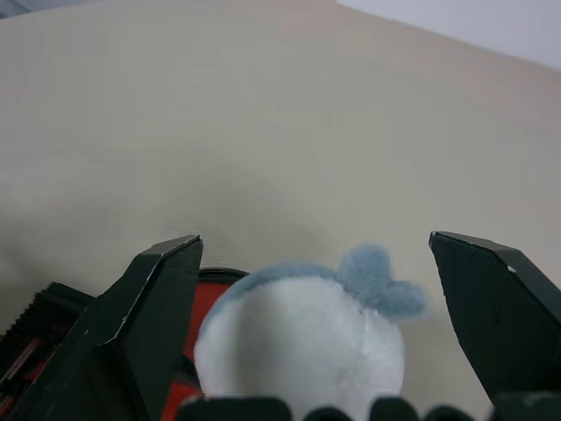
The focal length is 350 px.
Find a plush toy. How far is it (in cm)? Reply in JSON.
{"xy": [302, 333], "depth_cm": 10.9}
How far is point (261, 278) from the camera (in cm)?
11.2
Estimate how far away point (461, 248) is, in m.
0.089
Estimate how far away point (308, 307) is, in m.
0.111
